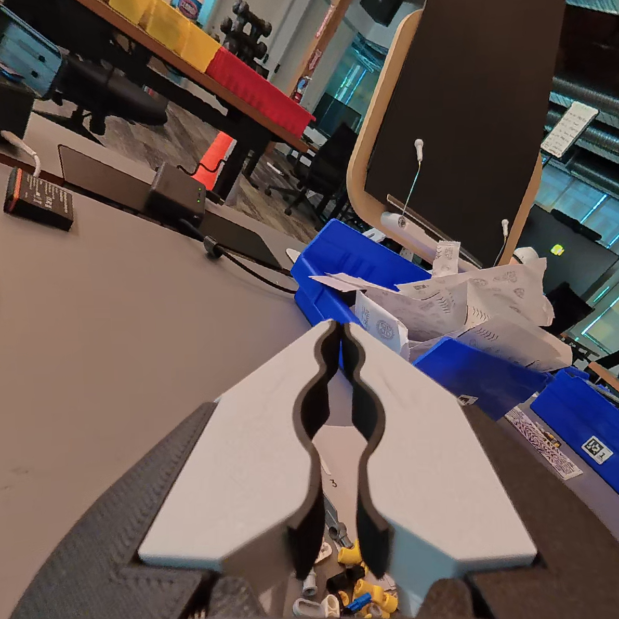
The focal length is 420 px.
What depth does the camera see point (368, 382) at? About 0.101 m
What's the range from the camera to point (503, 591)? About 0.053 m
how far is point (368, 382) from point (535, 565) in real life About 0.053 m
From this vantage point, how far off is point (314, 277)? About 0.448 m
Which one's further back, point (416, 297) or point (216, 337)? Point (416, 297)
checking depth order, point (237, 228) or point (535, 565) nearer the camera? Point (535, 565)
